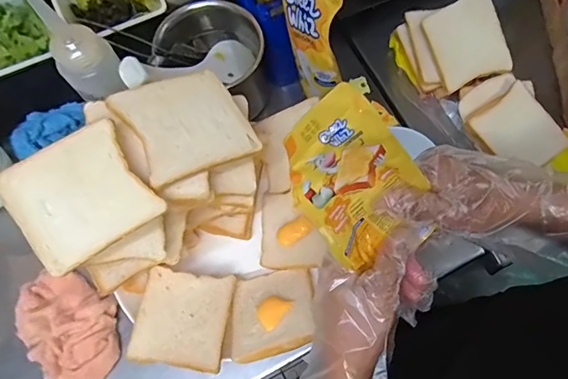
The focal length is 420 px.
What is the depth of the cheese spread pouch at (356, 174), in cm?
28.9
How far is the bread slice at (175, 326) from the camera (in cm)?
39.8
